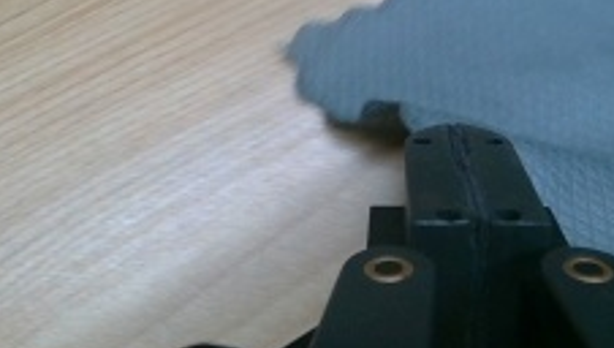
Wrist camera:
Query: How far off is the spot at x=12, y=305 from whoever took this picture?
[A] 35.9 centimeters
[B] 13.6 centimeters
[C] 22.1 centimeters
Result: [B]
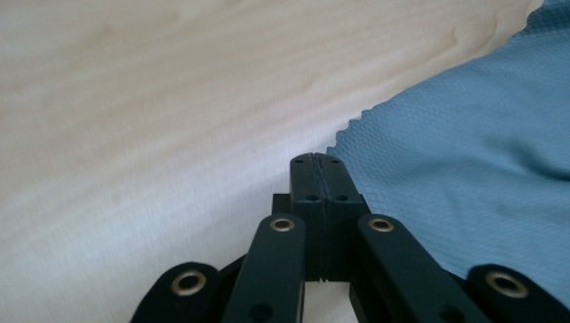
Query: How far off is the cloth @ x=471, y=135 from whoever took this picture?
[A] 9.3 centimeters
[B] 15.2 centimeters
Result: [B]
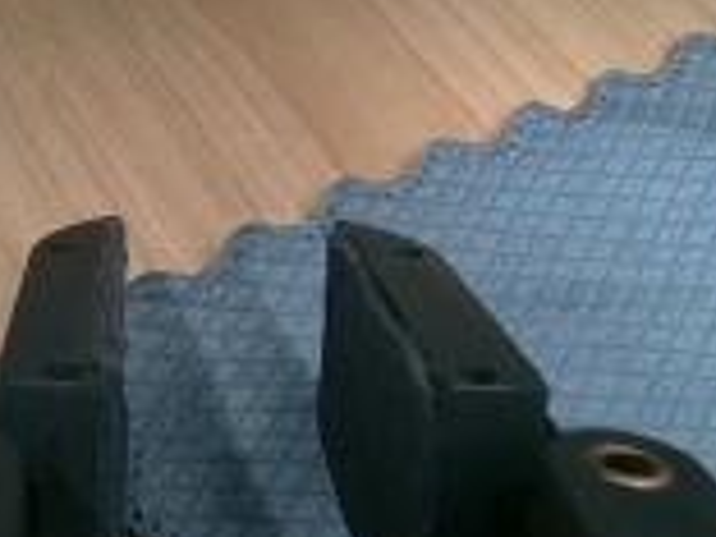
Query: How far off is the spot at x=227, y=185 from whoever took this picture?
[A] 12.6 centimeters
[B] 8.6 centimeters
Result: [A]
